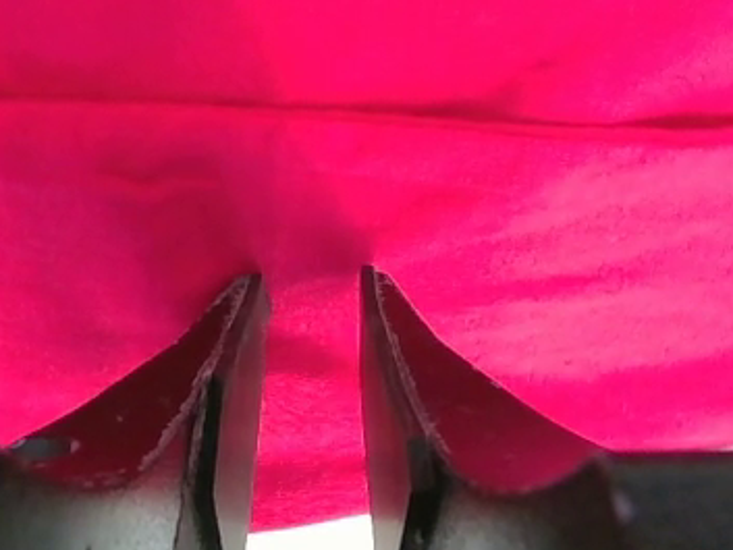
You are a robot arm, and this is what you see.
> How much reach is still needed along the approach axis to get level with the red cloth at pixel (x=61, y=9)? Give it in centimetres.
1.6 centimetres.
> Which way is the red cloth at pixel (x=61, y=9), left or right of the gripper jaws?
Left.
